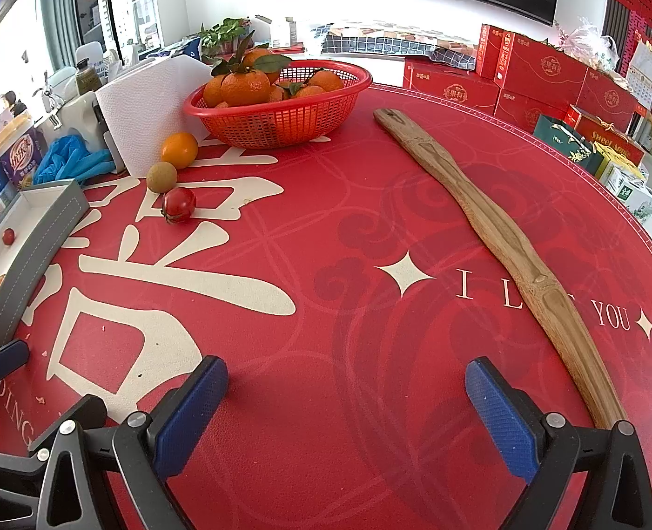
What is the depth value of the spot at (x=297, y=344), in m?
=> 0.121 meters
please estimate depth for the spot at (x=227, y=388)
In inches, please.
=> 4.2 inches
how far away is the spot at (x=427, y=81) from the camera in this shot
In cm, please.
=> 100.2 centimeters
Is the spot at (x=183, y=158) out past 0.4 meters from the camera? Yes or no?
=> no
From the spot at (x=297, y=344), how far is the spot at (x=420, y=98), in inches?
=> 13.3 inches
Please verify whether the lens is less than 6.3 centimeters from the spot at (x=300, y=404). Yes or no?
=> no
